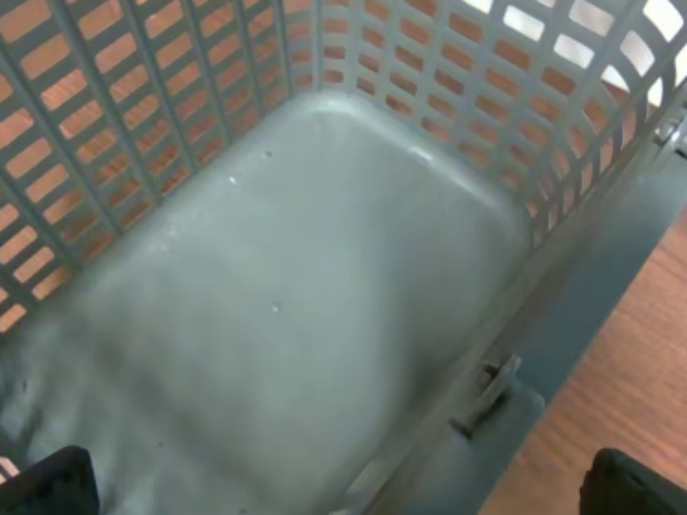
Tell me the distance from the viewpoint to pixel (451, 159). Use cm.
Close to 47.7 centimetres.
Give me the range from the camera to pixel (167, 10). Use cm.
The depth is 36.5 centimetres.
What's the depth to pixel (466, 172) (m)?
Pixel (466, 172) sits about 0.473 metres away.
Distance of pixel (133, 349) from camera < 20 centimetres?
No
